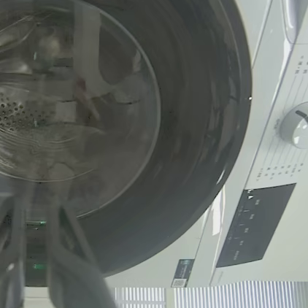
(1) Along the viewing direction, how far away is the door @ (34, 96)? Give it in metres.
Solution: 0.47 metres
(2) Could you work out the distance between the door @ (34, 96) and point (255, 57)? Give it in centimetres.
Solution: 27 centimetres
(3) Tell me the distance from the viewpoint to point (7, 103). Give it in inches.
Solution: 19 inches
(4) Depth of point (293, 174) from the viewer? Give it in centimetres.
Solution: 58 centimetres
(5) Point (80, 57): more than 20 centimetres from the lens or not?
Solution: yes
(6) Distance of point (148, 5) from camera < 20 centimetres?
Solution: no
